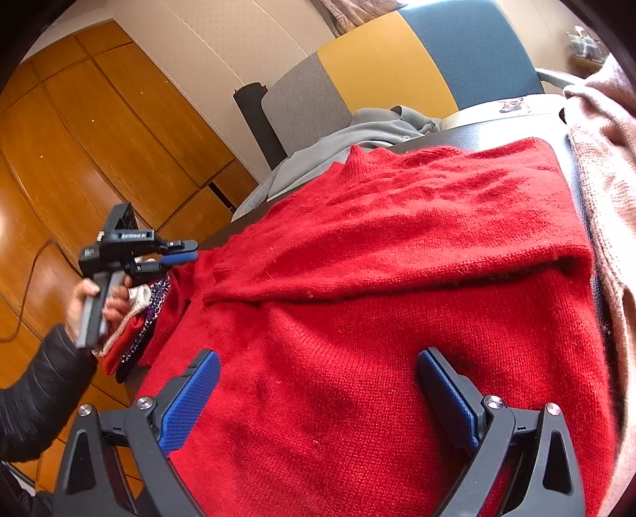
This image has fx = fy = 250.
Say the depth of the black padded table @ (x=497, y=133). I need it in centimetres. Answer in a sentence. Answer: The distance from the camera to the black padded table @ (x=497, y=133) is 20.7 centimetres.
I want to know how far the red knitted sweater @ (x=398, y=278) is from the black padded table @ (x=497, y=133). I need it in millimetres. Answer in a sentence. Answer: A straight line from the red knitted sweater @ (x=398, y=278) to the black padded table @ (x=497, y=133) would be 270 millimetres long.
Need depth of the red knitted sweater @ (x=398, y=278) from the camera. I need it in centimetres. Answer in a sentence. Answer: The distance between the lens and the red knitted sweater @ (x=398, y=278) is 13.3 centimetres.
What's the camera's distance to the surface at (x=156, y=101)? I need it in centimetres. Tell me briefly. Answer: The surface at (x=156, y=101) is at a depth of 96.9 centimetres.
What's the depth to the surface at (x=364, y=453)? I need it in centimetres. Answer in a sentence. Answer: Along the camera's viewing axis, the surface at (x=364, y=453) is 8.9 centimetres out.
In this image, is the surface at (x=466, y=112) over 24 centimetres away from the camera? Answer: yep
